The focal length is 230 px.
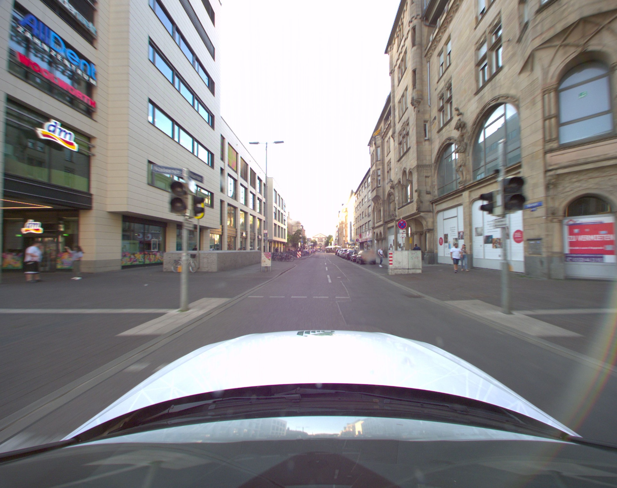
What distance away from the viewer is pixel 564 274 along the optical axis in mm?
9410

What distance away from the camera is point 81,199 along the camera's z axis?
42.9 feet

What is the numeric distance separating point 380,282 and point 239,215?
101 feet

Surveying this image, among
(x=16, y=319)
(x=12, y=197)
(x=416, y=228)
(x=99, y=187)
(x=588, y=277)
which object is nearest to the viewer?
(x=16, y=319)

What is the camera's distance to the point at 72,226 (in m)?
18.0

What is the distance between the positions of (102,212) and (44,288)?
6339 millimetres

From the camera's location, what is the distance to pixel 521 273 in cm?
1101

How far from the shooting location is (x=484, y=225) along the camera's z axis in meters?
13.5

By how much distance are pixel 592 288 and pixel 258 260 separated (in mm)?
22063

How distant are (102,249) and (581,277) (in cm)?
2397

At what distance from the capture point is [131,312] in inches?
230

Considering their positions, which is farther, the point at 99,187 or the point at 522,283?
the point at 99,187

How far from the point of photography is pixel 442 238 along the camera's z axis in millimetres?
18304

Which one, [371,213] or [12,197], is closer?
[12,197]

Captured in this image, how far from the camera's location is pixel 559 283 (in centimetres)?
866

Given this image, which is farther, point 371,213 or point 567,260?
point 371,213

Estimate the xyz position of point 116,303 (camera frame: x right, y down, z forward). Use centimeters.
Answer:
(-579, 178, 681)

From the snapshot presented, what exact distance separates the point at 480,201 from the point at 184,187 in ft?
24.3

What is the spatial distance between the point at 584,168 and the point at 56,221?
26.0 meters

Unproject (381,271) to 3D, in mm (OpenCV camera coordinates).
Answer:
(5064, 2075, 16952)

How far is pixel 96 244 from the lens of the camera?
1373 cm

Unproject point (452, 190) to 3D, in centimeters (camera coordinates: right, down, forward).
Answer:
(1168, -431, 1931)

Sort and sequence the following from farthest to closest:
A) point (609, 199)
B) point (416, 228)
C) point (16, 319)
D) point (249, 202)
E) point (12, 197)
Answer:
point (249, 202)
point (416, 228)
point (12, 197)
point (609, 199)
point (16, 319)
